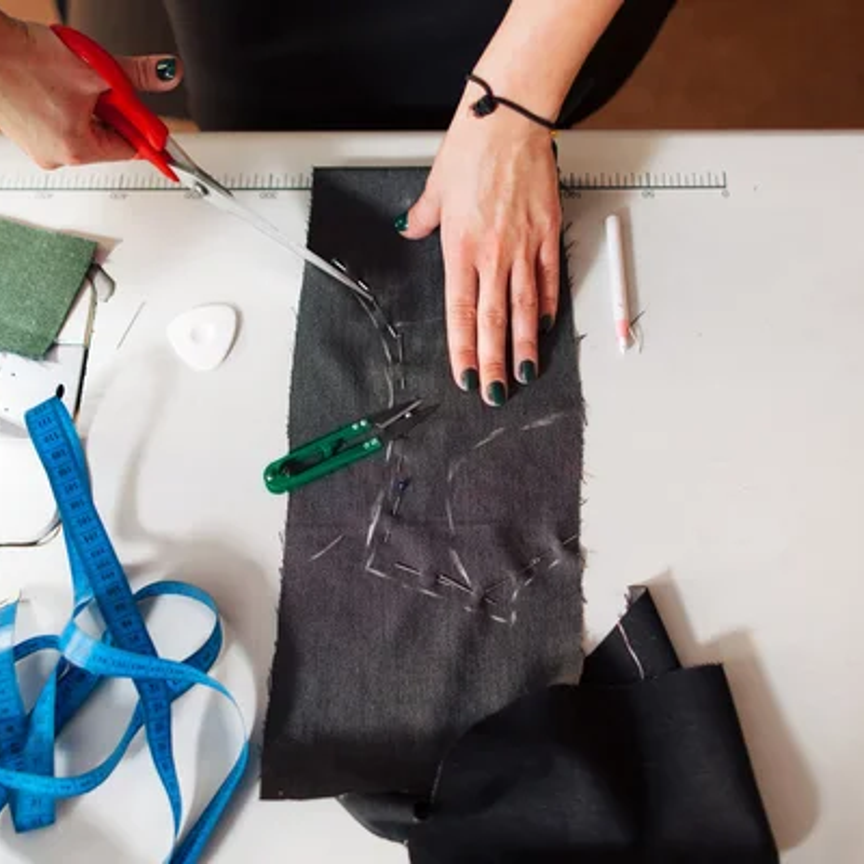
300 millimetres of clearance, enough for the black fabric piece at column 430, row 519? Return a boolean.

true

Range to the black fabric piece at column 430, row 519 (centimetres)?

I'd estimate 76.6 centimetres.

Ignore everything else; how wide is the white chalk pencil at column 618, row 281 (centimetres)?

It measures about 0.9 centimetres.

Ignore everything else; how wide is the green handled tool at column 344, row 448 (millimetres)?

Somewhere near 21 millimetres.

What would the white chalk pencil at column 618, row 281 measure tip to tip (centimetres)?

My estimate is 8.4 centimetres.

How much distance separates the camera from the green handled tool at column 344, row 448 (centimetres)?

77.7 centimetres, roughly.

